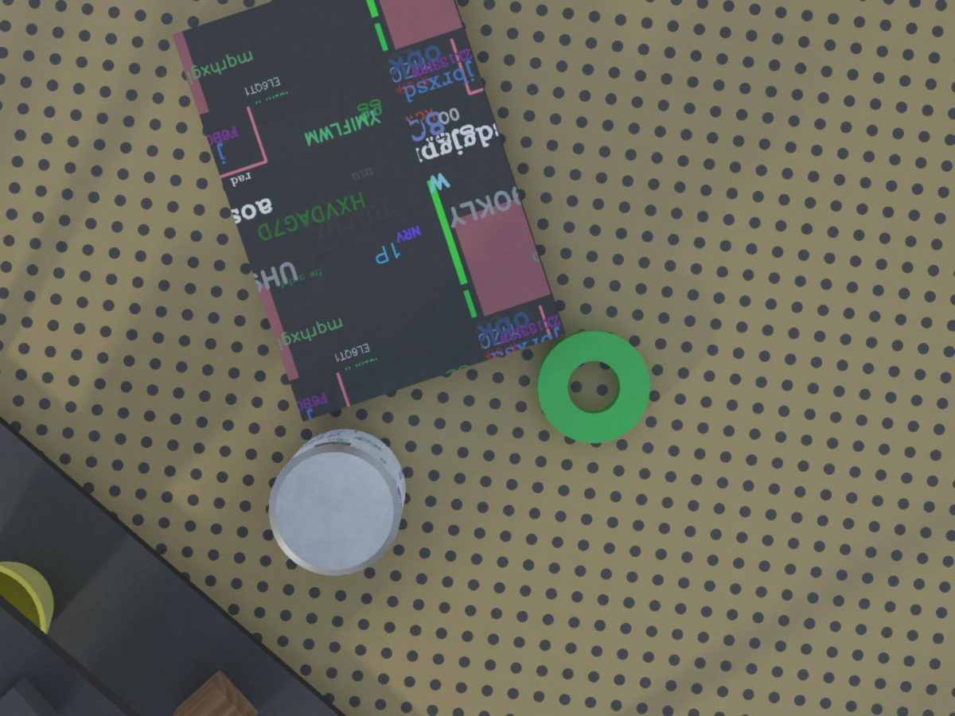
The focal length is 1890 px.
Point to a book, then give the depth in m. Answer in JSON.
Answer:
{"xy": [368, 192], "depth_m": 1.122}

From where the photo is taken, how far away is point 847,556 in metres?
1.169

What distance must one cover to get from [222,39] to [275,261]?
13.5 cm

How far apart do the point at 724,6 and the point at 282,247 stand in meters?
0.307

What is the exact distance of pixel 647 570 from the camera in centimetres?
116.8

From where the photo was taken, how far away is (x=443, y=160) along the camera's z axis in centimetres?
112.2

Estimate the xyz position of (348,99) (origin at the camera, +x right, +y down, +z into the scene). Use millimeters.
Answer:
(-77, -153, 1119)

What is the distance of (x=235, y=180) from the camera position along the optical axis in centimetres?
112.1

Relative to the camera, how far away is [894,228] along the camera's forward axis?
3.808 ft

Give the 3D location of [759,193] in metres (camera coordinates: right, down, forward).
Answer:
(0.173, -0.101, 1.158)

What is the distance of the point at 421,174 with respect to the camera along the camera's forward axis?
1.122 m

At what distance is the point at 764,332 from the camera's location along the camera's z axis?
1.162 meters

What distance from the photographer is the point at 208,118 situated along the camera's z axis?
1119mm

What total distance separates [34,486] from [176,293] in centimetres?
14.5

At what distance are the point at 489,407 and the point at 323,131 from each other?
0.197 m
